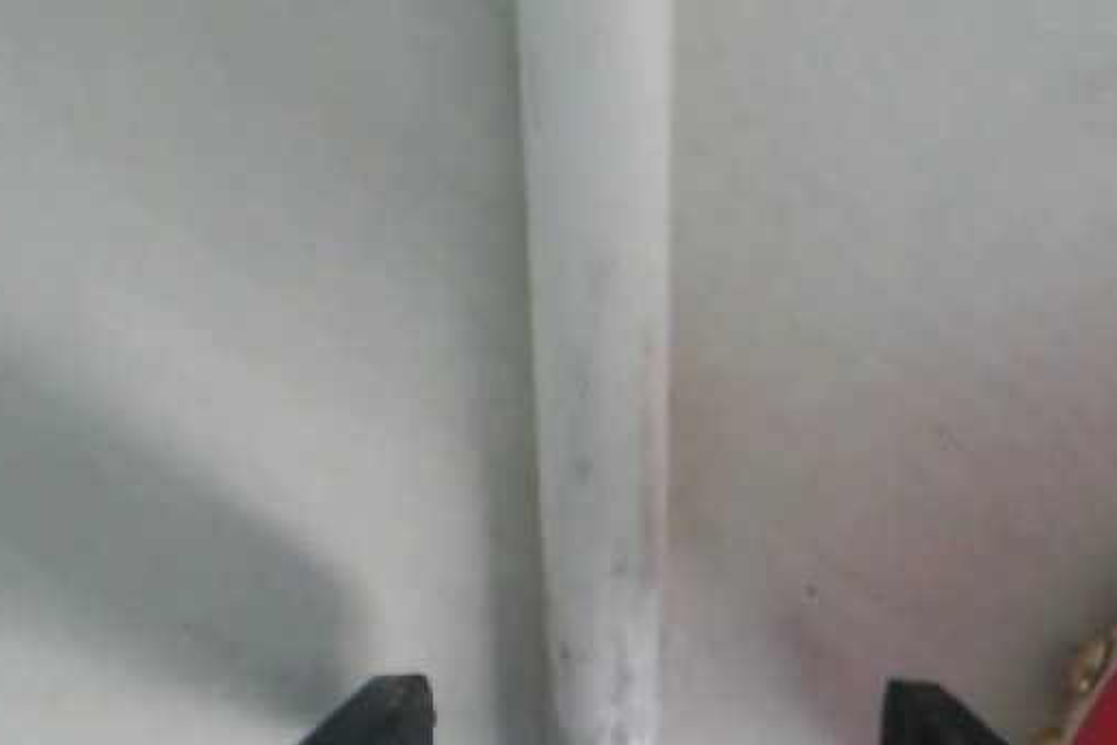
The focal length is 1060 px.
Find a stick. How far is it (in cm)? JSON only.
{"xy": [592, 55], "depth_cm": 10.1}
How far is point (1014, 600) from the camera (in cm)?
14.3
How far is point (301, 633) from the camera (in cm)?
12.0
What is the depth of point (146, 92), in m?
0.10
